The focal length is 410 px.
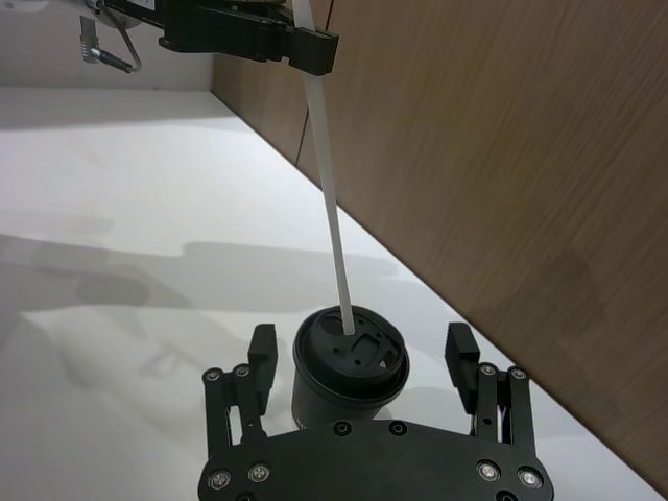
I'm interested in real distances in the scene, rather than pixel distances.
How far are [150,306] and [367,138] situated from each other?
36.2 centimetres

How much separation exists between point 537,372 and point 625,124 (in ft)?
0.89

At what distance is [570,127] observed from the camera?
37.6cm

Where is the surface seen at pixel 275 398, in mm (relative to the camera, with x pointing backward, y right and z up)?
(-365, -54, -132)

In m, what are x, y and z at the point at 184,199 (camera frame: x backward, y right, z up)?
(-0.572, -0.212, 0.071)

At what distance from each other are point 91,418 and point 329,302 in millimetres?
257

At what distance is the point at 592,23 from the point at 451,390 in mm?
362

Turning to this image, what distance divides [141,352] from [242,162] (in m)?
0.41

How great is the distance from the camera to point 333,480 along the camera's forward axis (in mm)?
107

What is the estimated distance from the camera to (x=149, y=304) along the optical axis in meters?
0.41

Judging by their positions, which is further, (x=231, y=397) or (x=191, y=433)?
(x=191, y=433)

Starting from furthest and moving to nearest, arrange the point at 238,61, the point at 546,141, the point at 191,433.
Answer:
the point at 238,61, the point at 546,141, the point at 191,433

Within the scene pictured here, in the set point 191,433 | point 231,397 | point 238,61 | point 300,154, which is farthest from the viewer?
point 238,61

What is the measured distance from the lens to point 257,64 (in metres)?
0.77

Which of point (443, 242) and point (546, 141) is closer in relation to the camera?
point (546, 141)

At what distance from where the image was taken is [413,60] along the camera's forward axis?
0.50 meters

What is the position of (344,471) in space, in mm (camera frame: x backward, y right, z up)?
(-109, 2, -59)

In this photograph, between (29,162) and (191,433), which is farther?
(29,162)

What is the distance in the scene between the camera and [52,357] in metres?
0.35

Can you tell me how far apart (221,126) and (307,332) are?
0.60m

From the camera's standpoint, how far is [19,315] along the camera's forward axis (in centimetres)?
37.1

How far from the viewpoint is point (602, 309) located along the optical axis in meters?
0.39

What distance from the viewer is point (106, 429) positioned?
0.31m
